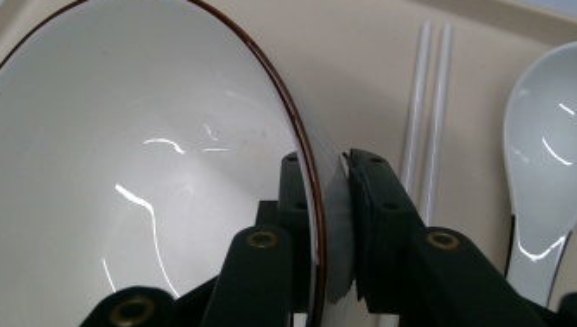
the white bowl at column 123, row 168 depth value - 18.0 cm
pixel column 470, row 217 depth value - 14.6 cm
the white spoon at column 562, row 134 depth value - 13.3 cm
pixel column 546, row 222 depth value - 13.0 cm
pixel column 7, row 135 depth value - 15.0 cm
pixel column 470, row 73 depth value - 16.2 cm
